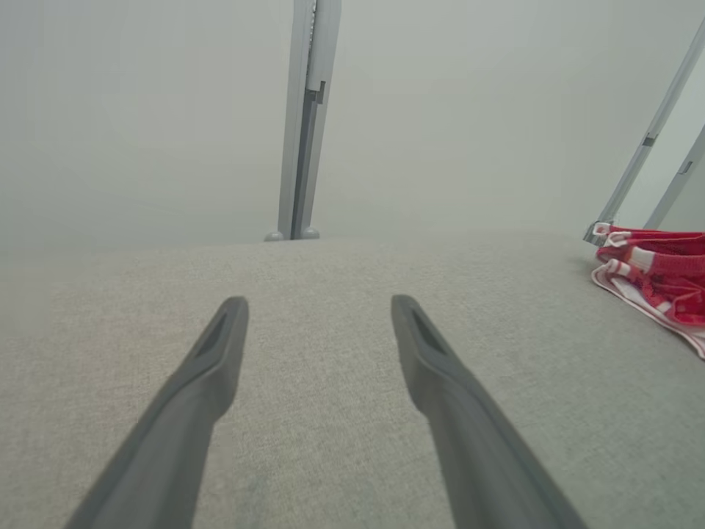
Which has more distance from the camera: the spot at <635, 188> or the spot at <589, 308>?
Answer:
the spot at <635, 188>
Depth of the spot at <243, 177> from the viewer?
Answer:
604 mm
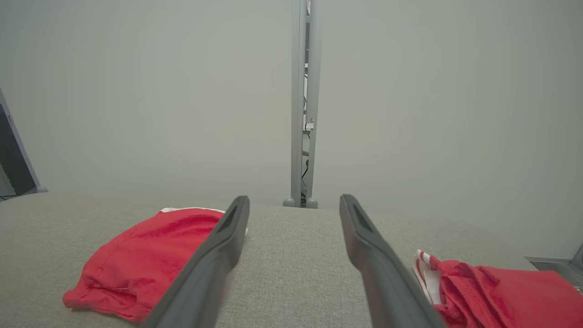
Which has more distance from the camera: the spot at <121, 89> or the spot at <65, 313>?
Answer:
the spot at <121, 89>
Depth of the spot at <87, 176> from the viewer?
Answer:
781 mm
